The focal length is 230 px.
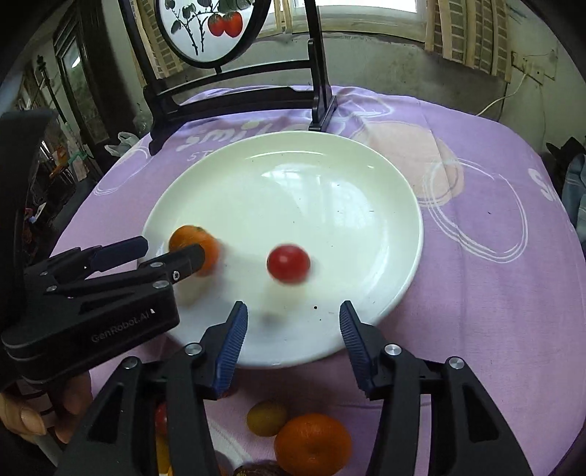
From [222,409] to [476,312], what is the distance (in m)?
0.210

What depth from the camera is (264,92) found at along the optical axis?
0.303 metres

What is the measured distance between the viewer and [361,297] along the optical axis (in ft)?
0.497

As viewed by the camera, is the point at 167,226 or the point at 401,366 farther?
the point at 167,226

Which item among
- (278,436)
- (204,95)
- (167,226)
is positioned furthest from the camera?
(204,95)

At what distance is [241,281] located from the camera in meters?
0.180

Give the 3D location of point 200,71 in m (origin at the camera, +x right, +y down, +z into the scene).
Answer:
(-0.466, -0.882, 0.791)

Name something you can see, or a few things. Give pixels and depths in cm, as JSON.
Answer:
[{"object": "red tomato", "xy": [288, 264], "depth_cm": 15.8}, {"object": "small yellow-green fruit", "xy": [266, 417], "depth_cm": 11.0}]

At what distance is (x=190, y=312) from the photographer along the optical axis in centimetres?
16.2

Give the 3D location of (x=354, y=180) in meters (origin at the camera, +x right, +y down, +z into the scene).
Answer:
(0.062, -0.071, 0.220)

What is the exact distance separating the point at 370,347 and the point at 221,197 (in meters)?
0.219

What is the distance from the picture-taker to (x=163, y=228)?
0.683 ft

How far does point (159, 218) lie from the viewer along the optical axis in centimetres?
20.8

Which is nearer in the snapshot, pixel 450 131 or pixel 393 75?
pixel 450 131

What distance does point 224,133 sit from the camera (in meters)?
0.333

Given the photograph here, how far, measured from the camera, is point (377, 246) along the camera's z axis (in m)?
0.175

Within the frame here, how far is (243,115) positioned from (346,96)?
0.201 m

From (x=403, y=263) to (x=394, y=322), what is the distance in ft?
0.146
